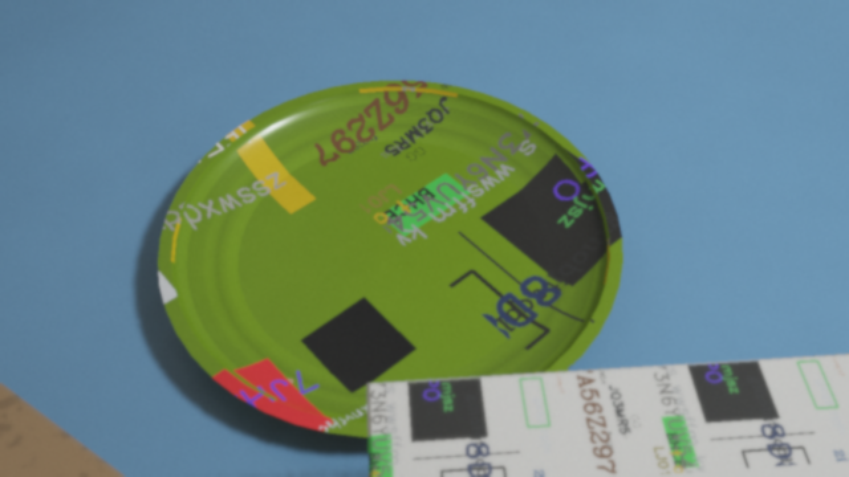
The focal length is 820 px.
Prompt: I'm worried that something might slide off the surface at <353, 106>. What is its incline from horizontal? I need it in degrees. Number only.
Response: 32

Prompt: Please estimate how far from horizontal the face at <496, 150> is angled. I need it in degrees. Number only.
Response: 20

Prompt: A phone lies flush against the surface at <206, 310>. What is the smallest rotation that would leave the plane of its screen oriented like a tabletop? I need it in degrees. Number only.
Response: 26

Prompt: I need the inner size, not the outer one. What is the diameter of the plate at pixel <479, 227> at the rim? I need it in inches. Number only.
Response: 6

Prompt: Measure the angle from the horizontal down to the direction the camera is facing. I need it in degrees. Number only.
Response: 50

